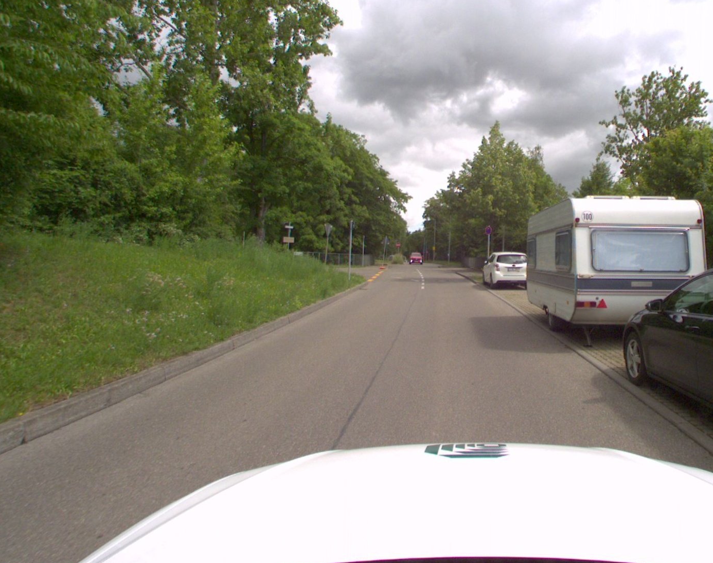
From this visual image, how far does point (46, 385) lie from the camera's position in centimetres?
562

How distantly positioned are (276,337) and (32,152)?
4870 mm

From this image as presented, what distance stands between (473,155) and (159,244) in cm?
1858

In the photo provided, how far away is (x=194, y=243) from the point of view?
17.5 metres

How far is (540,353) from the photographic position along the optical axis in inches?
295

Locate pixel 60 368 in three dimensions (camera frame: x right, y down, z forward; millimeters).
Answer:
(-2942, 868, 5977)

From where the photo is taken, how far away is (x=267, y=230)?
2875cm

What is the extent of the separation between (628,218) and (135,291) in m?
8.42

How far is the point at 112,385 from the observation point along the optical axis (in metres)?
5.99

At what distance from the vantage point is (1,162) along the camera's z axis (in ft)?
28.1

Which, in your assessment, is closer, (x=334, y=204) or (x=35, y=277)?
(x=35, y=277)

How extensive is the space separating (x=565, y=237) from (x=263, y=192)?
20.1 m

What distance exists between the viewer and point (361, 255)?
4682 cm

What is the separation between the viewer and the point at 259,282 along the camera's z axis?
16035 millimetres

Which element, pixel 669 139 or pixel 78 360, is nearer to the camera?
pixel 78 360

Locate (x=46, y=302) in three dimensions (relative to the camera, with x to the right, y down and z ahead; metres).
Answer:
(-4.18, 0.25, 8.08)

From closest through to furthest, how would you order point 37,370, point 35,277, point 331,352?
1. point 37,370
2. point 331,352
3. point 35,277

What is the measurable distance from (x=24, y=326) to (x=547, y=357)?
672cm

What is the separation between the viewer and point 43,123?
276 inches

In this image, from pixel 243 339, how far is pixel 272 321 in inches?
65.7

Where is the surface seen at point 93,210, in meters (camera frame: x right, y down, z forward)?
(-7.23, -2.07, 16.06)

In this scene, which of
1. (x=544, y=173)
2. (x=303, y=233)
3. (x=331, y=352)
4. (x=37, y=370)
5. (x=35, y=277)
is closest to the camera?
(x=37, y=370)

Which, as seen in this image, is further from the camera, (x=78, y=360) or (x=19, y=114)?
(x=19, y=114)
